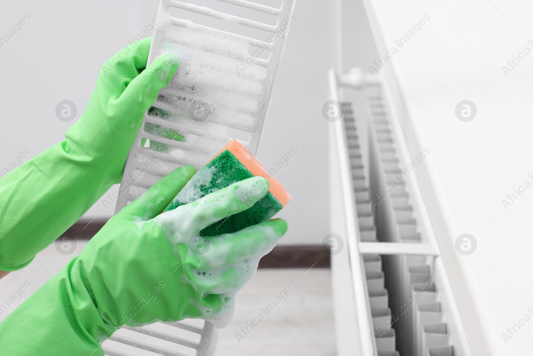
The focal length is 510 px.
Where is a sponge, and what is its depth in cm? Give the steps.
Pixel: (225, 176)
Edges: (187, 183), (290, 197)
Apparent span = √((290 − 187)² + (197 − 183)²) = 104 px
Real span ≈ 8.5 cm
Depth = focal length × real span / apparent span = 510 × 8.5 / 104 = 41.7 cm
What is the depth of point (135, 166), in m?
0.469
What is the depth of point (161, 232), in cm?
41.2
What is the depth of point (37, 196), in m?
0.457
